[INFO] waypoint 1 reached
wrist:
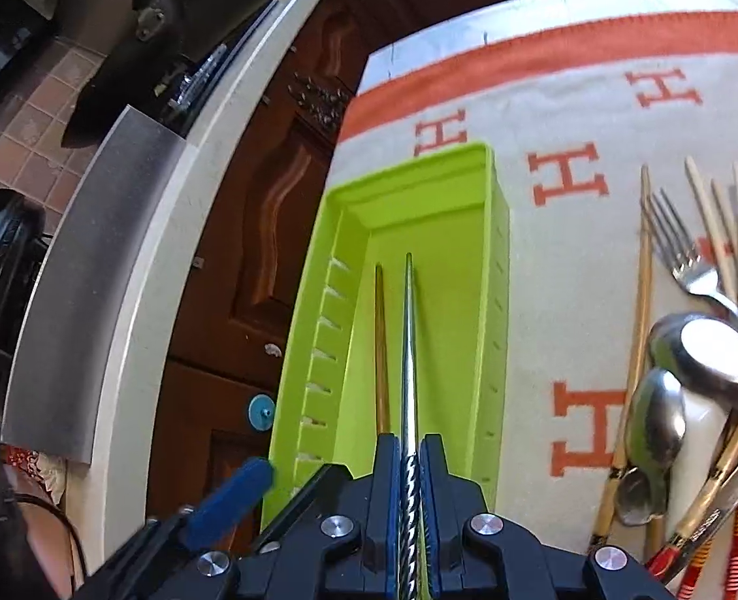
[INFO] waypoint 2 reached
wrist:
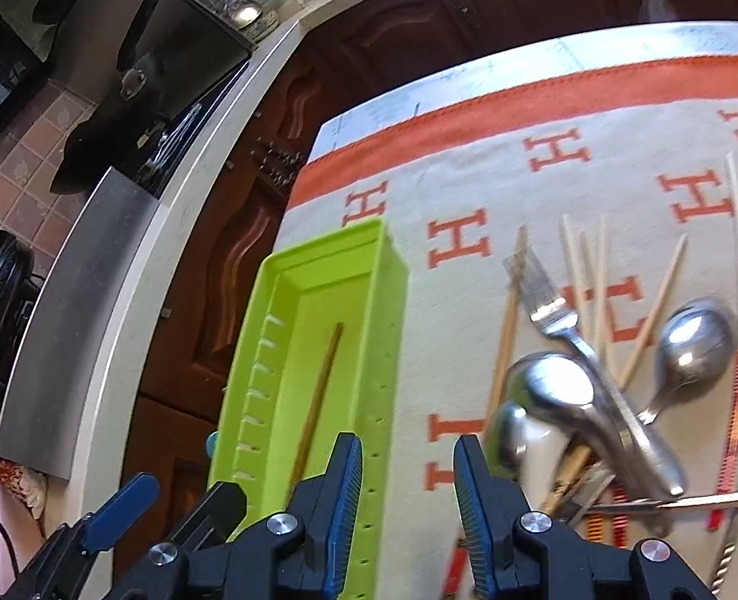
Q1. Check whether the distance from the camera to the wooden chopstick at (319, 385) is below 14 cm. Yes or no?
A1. No.

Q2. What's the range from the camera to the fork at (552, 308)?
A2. 21.3 cm.

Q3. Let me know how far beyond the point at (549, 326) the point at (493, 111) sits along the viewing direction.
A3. 12.7 cm.

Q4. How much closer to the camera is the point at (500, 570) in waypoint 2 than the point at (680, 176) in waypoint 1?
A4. 10.7 cm.

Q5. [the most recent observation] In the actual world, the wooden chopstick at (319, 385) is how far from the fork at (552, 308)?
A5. 16.6 cm.

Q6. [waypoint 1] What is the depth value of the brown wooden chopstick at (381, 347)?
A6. 24.1 cm.

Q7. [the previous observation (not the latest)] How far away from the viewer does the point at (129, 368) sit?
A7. 27.1 cm.

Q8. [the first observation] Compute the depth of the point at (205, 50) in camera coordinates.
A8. 60.1 cm.

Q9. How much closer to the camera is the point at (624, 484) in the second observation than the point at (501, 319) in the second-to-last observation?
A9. 5.1 cm.

